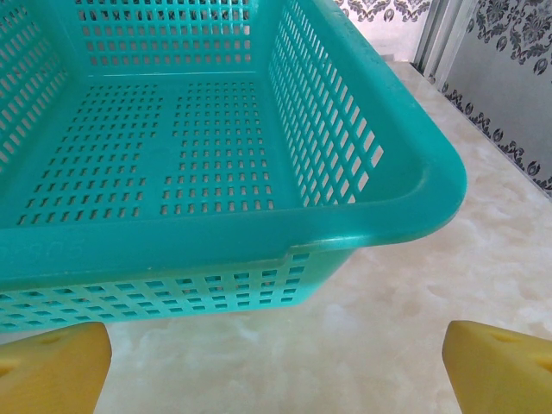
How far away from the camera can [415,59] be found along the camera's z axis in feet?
1.545

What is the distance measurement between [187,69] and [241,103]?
3.37 inches

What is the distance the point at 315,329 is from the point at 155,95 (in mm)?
273

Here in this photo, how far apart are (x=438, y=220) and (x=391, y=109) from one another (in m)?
0.060

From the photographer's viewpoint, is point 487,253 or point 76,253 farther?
point 487,253

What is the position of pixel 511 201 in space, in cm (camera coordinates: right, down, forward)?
(17.8, -0.7, 25.3)

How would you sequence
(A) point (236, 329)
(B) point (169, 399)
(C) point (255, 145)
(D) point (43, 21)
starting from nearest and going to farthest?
1. (B) point (169, 399)
2. (A) point (236, 329)
3. (C) point (255, 145)
4. (D) point (43, 21)

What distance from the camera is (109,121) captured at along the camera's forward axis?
0.298 m

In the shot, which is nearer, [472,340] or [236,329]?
[472,340]

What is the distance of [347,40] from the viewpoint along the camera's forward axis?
0.586ft

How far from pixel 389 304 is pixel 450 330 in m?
0.100

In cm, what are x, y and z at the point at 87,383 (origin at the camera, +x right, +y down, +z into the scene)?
(-4.7, 4.3, 8.3)

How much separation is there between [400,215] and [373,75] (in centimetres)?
8.6

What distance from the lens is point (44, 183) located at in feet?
0.782

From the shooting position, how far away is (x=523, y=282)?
203 millimetres

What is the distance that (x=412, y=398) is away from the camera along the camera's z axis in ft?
0.510

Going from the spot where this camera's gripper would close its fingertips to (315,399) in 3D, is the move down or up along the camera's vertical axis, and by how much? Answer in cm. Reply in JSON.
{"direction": "down", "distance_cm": 5.1}

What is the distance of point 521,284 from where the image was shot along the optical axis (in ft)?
0.661

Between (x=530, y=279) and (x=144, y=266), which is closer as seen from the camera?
(x=144, y=266)

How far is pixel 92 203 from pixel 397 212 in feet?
0.678

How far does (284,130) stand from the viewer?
10.92 inches

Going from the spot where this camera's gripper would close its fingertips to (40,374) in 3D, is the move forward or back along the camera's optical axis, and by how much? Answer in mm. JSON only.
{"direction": "back", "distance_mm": 27}

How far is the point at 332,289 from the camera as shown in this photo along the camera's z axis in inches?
7.64

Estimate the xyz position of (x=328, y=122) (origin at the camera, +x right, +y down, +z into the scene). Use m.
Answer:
(0.029, -0.050, 0.191)

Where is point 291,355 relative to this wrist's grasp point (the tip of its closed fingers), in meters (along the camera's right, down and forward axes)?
(0.007, 0.036, 0.074)

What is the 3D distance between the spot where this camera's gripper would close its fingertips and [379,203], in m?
0.047

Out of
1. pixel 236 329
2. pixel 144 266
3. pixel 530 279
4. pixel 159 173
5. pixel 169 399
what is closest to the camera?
pixel 144 266
